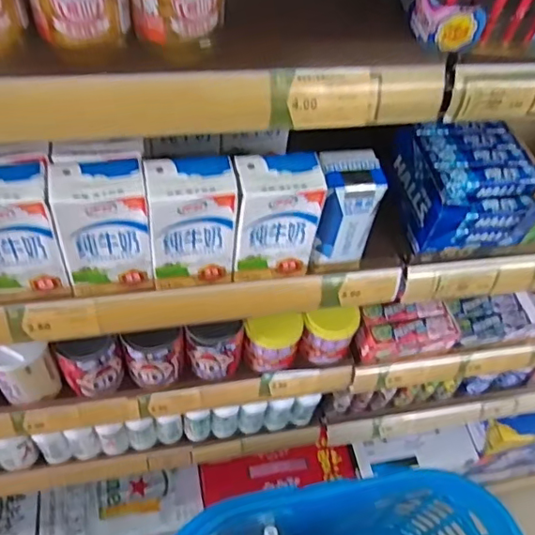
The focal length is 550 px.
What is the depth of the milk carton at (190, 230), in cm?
43.5
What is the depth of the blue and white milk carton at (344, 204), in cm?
46.5
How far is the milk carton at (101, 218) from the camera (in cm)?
42.7
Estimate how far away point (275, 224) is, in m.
0.427
